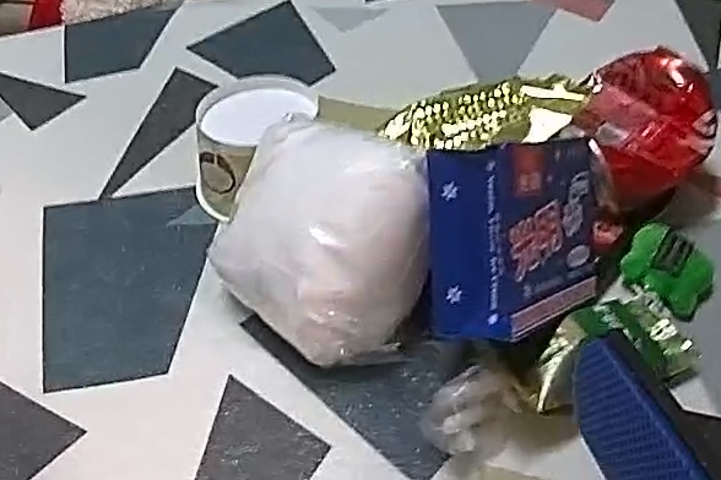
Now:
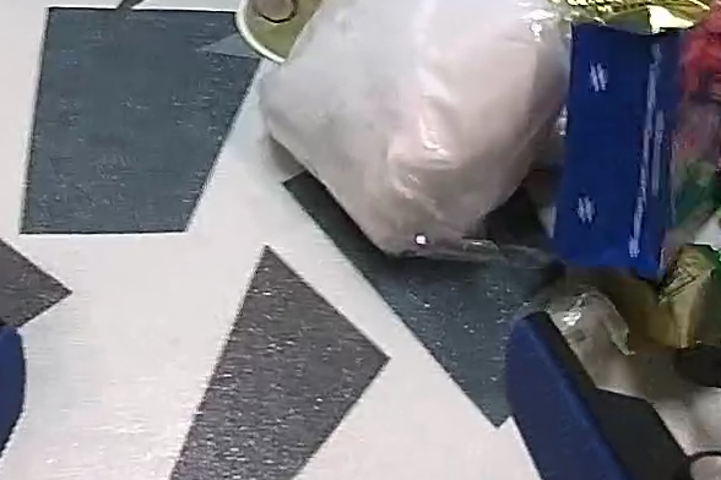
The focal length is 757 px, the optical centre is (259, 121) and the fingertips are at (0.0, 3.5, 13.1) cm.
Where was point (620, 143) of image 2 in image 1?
[472, 241]
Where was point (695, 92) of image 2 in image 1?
[534, 198]
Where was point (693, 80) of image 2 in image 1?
[527, 190]
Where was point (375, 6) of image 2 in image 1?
[278, 178]
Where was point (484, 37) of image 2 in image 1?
[359, 190]
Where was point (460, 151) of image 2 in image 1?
[355, 281]
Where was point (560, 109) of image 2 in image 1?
[427, 225]
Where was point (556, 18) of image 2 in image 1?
[414, 163]
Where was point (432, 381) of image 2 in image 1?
[367, 459]
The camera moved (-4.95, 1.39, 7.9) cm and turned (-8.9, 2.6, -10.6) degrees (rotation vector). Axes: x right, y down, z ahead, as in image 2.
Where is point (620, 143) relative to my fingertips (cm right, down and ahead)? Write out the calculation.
Same point in image 1: (472, 241)
Lens distortion: too large to triangulate
Depth by eye ≈ 22.0 cm
Right of the camera ≈ 11.4 cm
Down from the camera ≈ 0.7 cm
From the fingertips = (right, down, depth) − fingertips = (11.4, 0.7, 22.0) − (0.0, 3.5, 13.1) = (11.4, -2.8, 8.9) cm
Between the fingers? no
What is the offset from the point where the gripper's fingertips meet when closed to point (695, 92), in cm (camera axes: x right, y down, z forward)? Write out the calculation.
Same point in image 1: (534, 198)
Lens distortion: too large to triangulate
Depth by eye ≈ 22.9 cm
Right of the camera ≈ 15.0 cm
Down from the camera ≈ -1.0 cm
From the fingertips = (right, down, depth) − fingertips = (15.0, -1.0, 22.9) − (0.0, 3.5, 13.1) = (15.0, -4.5, 9.8) cm
Between the fingers? no
